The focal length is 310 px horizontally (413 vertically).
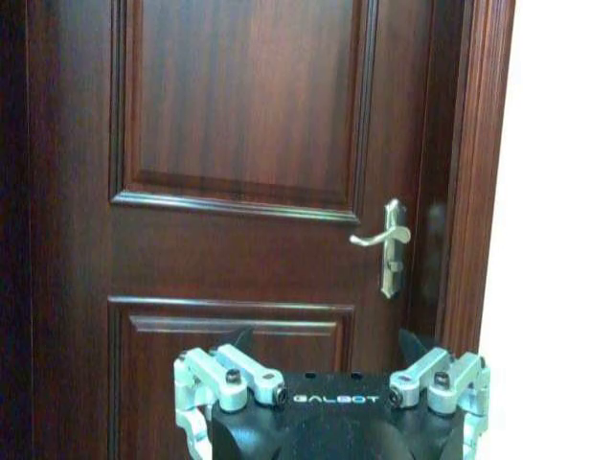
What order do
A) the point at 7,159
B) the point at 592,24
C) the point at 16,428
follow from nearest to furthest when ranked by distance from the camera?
the point at 7,159 < the point at 16,428 < the point at 592,24

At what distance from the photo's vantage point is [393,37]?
1.916ft

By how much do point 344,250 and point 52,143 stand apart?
50.6 centimetres

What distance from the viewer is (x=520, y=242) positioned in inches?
21.89

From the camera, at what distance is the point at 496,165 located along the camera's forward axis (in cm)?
50.9

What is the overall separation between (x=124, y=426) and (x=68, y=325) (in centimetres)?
16.5

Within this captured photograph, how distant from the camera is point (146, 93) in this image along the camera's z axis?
0.52 meters

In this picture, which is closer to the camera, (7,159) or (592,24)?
(7,159)

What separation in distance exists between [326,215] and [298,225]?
0.06 meters

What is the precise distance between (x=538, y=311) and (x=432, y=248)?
21.9 centimetres

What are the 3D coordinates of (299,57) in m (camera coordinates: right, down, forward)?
(-0.022, -0.233, 0.559)

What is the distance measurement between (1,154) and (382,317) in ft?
2.11

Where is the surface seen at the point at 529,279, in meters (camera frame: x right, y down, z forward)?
(0.395, 0.065, 0.564)

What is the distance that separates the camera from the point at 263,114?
555 millimetres

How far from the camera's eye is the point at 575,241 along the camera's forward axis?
572mm

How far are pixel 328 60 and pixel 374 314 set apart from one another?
1.223 ft

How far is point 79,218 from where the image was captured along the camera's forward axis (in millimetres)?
513

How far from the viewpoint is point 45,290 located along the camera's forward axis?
0.51 m

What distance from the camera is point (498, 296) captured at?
1.826ft

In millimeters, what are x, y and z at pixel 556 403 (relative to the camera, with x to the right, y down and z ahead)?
(461, 243, 583)

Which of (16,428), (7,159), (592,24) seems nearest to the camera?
(7,159)

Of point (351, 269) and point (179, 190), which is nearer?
point (179, 190)

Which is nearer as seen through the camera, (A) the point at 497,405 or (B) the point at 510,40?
(B) the point at 510,40
